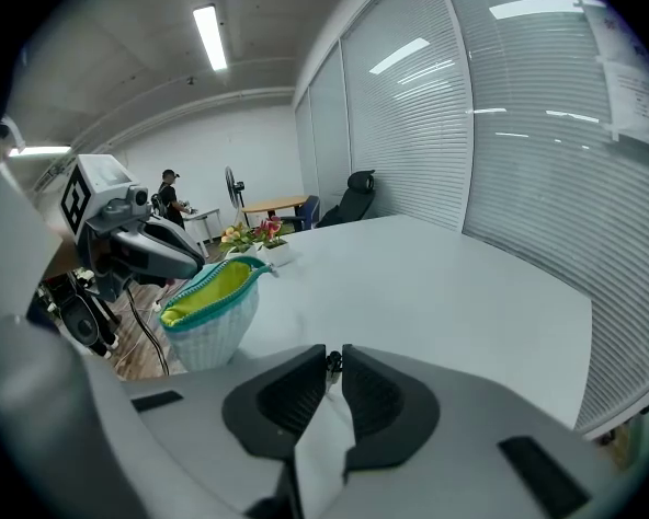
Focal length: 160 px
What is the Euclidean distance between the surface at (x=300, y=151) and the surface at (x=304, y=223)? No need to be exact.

85 in

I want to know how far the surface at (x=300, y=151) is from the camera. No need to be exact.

111 in

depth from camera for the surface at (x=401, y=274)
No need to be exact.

16 in

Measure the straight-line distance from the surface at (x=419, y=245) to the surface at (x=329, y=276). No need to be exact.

14 in

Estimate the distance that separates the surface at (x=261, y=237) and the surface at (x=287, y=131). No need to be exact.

134 in

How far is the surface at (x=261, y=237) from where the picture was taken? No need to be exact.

19 in

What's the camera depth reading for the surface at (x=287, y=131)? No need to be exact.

110 in

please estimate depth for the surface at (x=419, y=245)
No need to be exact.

21 in

